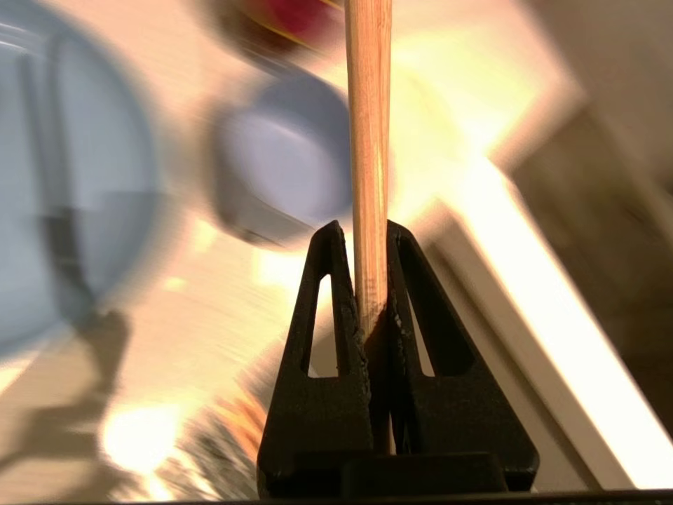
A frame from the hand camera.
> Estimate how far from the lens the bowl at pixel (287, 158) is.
About 32.5 cm
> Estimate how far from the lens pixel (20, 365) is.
About 21.7 cm
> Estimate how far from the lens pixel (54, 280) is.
About 23.2 cm
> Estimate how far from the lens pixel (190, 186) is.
About 29.9 cm
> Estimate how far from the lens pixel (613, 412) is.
About 45.9 cm
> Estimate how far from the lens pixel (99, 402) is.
About 23.0 cm
